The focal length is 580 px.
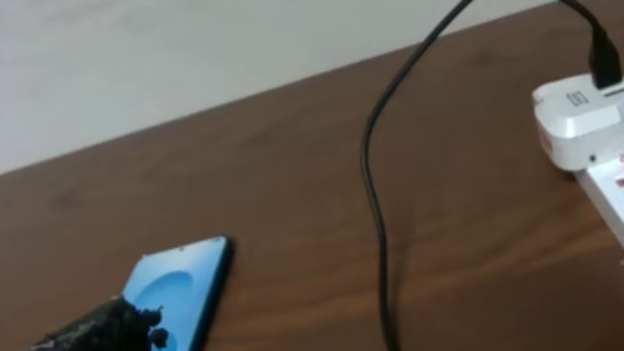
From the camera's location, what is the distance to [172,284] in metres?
0.413

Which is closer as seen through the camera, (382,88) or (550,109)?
(550,109)

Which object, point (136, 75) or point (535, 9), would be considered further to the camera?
point (136, 75)

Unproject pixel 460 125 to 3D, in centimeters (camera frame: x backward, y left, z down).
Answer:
(-45.2, -12.0, -4.0)

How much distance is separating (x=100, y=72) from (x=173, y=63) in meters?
0.076

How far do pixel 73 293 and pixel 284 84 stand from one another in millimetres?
292

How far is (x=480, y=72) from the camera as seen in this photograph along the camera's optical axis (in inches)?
20.11

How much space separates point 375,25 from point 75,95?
32.6cm

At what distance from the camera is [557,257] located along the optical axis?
30.8cm

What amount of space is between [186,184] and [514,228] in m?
0.305

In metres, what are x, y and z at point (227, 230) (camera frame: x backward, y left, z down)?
(-0.457, 0.061, 0.040)

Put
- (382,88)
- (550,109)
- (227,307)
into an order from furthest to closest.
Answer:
(382,88) > (227,307) > (550,109)

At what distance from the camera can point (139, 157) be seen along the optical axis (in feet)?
2.028

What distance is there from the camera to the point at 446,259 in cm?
34.2

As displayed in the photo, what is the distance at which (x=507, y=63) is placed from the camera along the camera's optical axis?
506 millimetres

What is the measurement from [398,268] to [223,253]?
131 millimetres

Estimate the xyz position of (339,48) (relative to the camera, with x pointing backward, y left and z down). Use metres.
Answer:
(-0.616, -0.031, -0.136)

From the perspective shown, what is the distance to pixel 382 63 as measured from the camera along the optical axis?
60.1 cm

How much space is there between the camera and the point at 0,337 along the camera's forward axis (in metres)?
0.455

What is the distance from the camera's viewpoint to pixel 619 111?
0.302 meters

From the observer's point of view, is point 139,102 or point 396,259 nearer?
point 396,259

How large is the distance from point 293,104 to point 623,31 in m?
0.324

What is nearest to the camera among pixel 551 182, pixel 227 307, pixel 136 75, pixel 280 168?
pixel 551 182
